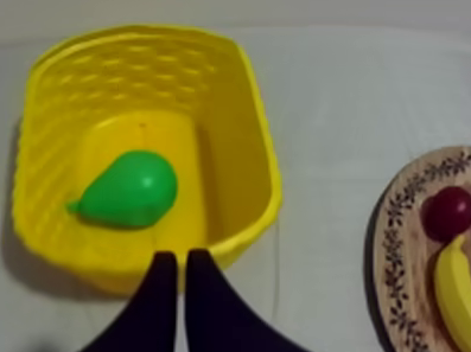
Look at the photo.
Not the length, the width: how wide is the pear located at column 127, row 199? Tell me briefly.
3.3 inches, roughly.
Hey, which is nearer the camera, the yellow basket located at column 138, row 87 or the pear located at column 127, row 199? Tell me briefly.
The pear, I think.
